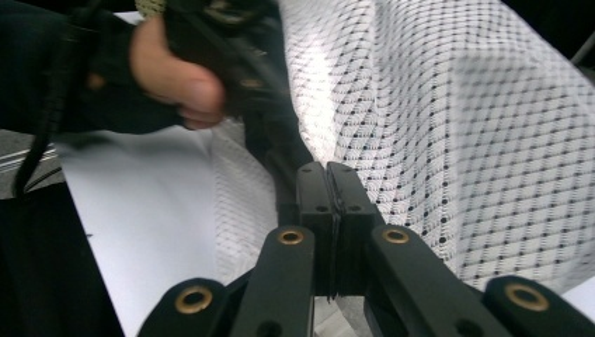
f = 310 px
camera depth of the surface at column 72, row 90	214mm
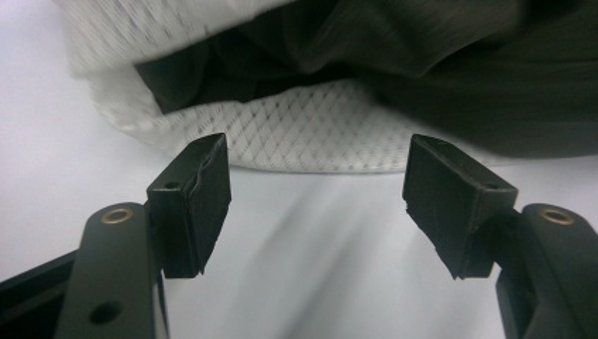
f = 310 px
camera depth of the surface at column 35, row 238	124mm
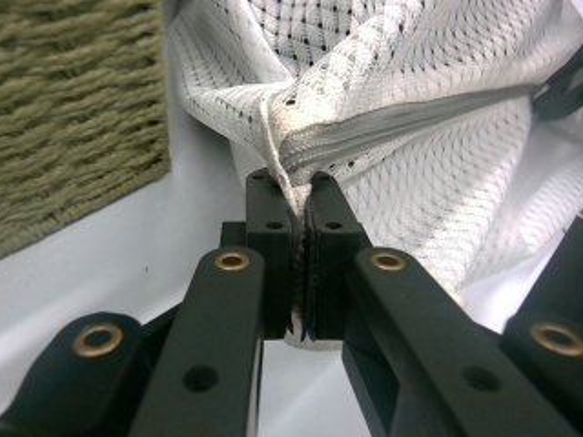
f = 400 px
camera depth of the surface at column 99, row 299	154mm
